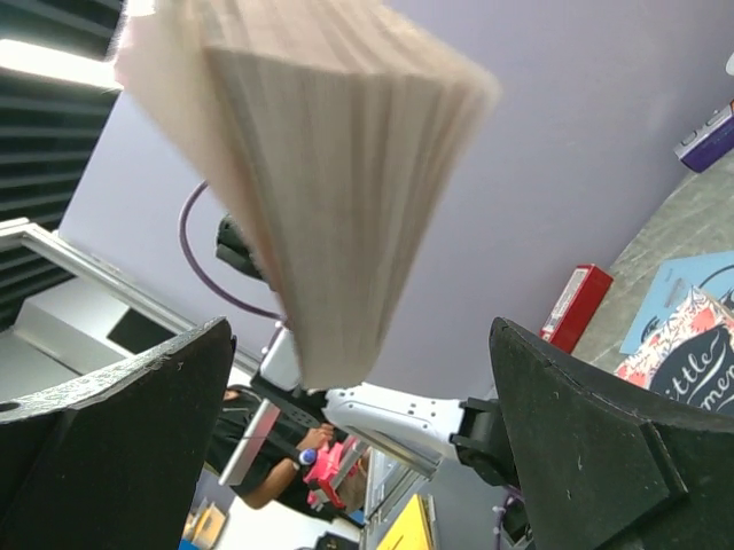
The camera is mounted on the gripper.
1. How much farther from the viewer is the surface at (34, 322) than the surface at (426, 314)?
The surface at (34, 322) is farther by 228.1 centimeters.
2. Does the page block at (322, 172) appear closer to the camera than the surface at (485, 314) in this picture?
yes
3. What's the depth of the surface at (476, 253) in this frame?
Maybe 79.8 centimeters.
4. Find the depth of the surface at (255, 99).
8.5 centimeters from the camera.
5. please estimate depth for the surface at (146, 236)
That's 81.3 centimeters.
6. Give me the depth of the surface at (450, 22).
I'd estimate 70.6 centimeters.
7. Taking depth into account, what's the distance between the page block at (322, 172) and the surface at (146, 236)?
roughly 82.4 centimeters
